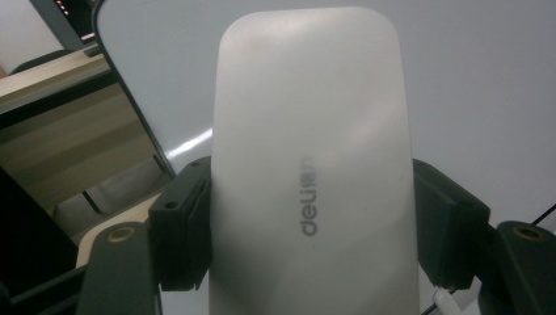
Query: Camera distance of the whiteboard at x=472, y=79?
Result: roughly 23.5 centimetres
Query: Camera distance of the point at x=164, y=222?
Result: roughly 6.8 centimetres
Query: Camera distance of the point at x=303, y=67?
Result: roughly 9.3 centimetres
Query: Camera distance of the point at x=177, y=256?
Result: roughly 7.0 centimetres
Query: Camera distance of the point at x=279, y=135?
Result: roughly 8.9 centimetres
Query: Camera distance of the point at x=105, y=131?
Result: roughly 126.1 centimetres
